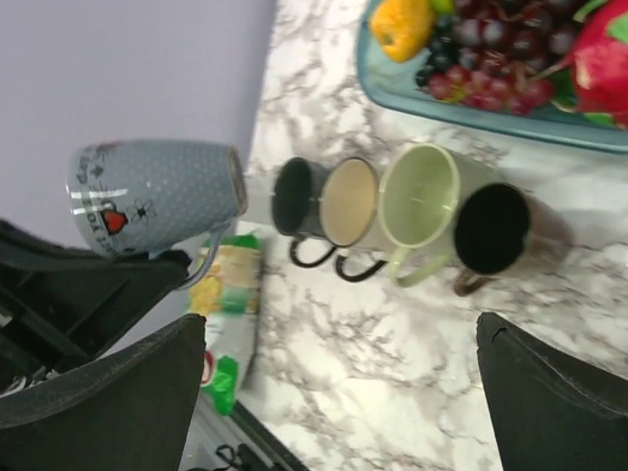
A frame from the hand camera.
Along the gripper's forward direction, how far do the fingertips have left to the small blue glazed ceramic mug? Round it.
=> About 12 cm
can u tell if the small blue glazed ceramic mug is left or right of gripper
=> Left
